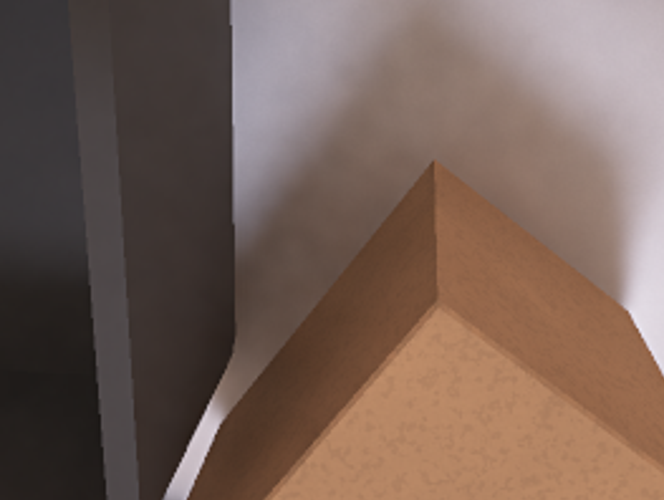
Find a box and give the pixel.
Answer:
[455, 435]

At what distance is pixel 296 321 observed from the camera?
0.246m

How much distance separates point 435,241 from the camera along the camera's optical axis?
0.162 meters

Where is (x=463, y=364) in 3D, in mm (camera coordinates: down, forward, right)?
(18, 137, 21)

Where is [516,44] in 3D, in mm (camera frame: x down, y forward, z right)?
(-51, 215, 46)

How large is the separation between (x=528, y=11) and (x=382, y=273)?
78mm

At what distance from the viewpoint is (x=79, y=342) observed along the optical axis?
0.825ft

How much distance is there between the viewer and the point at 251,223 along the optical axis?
23.8 centimetres

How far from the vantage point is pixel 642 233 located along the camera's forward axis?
8.93 inches

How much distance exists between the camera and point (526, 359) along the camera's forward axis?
0.138 m

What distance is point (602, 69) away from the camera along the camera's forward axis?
215 millimetres

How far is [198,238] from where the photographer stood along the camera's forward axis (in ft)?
0.655
